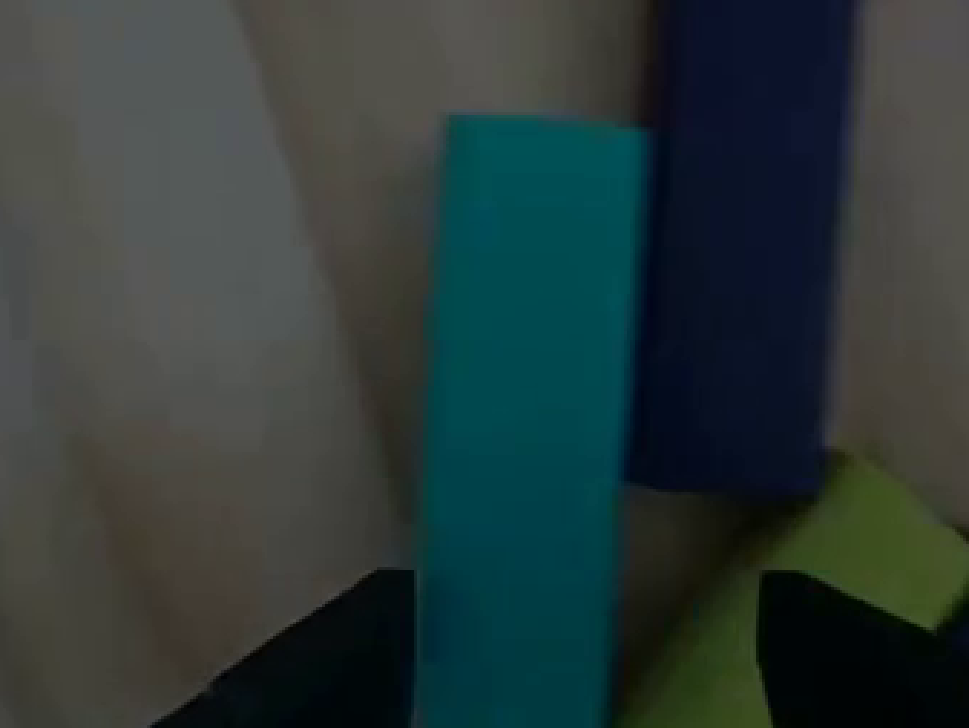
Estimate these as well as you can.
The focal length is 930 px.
A person stands across from the camera looking straight at it. To that person, is the cyan block at <530, 418> on the right or left side of the yellow-green block at <705, 703>? -> right
Looking through the camera, which side of the cyan block at <530, 418> does the purple block at <740, 214> not sit on, left or right? -> left
Which of the image's two halves, left or right, should you print if you want the purple block at <740, 214> in the print? -> right
Treating the image as a 2D array with row 0 at the bottom, is the cyan block at <530, 418> in a higher-numbered row than the purple block at <740, 214>? -> no
For the quickest grab of the yellow-green block at <705, 703>, should the gripper parked at the left or right edge of the picture be used? -> right
